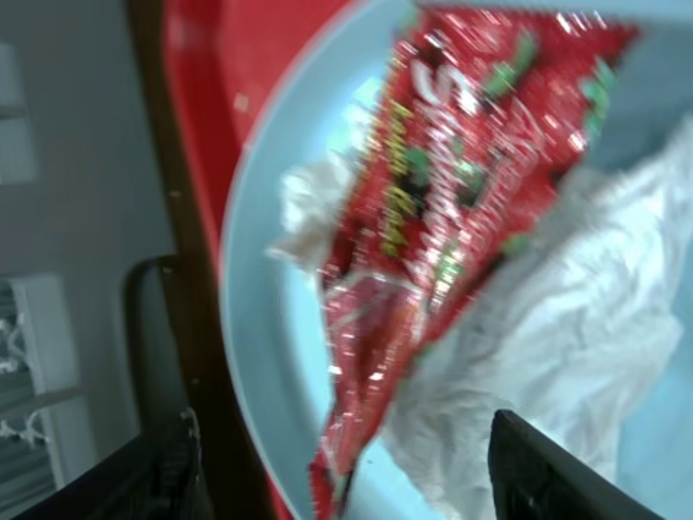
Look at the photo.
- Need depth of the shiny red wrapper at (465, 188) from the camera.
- The camera is 10.8 cm from the shiny red wrapper at (465, 188).
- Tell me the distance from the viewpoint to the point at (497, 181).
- Around 10.5 cm.
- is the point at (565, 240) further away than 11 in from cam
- No
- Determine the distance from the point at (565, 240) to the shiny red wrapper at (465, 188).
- My estimate is 2.9 cm.
